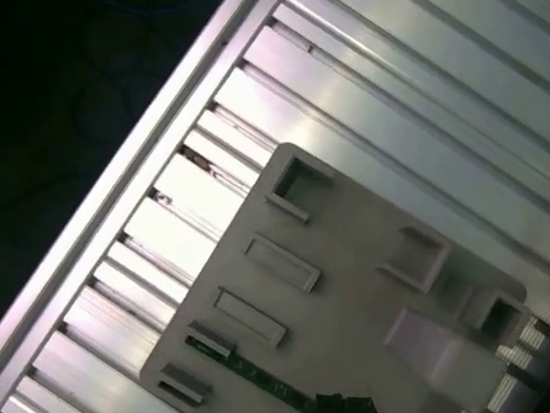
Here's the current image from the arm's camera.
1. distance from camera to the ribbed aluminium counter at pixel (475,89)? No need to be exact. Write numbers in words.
thirty-seven centimetres
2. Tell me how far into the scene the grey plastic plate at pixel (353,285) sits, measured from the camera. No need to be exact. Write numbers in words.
thirty-five centimetres
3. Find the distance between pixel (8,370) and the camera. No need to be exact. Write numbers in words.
thirty-seven centimetres
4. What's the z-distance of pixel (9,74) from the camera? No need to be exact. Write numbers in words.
one hundred twenty-three centimetres
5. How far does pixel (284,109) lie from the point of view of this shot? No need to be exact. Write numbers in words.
thirty-eight centimetres
